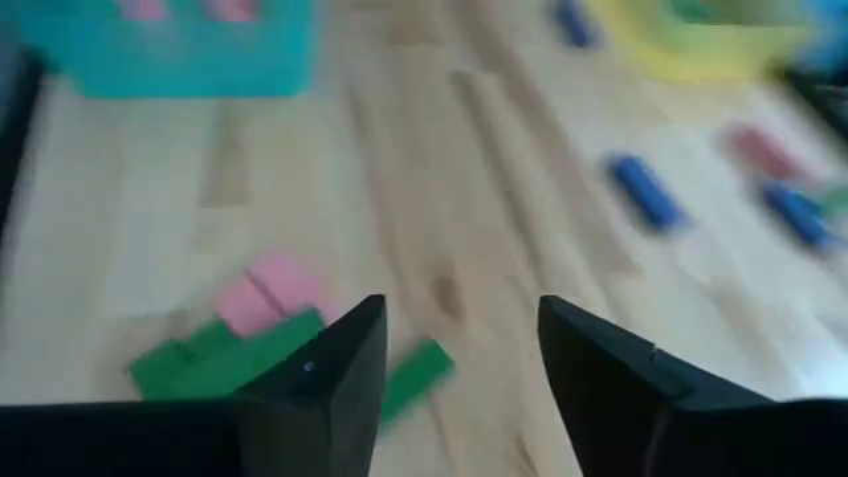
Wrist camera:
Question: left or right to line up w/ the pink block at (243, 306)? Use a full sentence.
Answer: From the hand's current position, the pink block at (243, 306) is to the left.

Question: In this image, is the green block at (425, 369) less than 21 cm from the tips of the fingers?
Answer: Yes

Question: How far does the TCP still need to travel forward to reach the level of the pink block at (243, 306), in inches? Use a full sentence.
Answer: Ignoring sideways offset, the pink block at (243, 306) is ahead of the fingertips along the tool axis by 4.5 in.

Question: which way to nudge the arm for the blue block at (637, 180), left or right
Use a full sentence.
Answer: The blue block at (637, 180) lies to the gripper's right.

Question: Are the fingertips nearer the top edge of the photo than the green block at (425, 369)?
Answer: Yes.

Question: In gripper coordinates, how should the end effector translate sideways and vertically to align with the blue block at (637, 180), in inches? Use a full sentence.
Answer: The alignment correction needed for the blue block at (637, 180) in the gripper frame is 6.1 in to the right and 0.9 in down.

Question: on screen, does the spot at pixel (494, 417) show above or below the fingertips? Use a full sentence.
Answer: In the photo, the spot at pixel (494, 417) is below the fingertips.

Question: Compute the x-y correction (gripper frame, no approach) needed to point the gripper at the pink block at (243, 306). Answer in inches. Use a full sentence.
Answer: To line the gripper up with the pink block at (243, 306) in its own frame, it should move 4.6 in to the left and 2.5 in down.

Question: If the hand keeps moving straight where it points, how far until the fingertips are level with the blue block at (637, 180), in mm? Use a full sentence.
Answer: Moving straight along its axis, the tool tip reaches the level of the blue block at (637, 180) after 252 mm.

